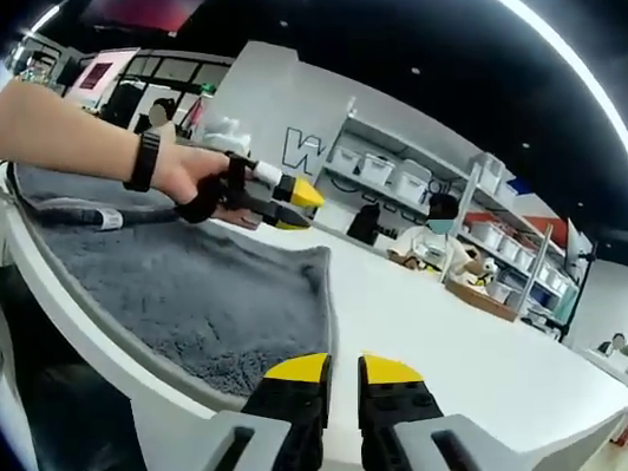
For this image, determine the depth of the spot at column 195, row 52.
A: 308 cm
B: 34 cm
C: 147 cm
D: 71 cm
A: 308 cm
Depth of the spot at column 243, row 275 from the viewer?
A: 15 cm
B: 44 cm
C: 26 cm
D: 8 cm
C: 26 cm
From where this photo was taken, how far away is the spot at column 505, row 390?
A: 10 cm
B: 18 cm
B: 18 cm
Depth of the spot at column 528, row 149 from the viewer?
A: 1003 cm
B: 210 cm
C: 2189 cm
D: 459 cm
B: 210 cm
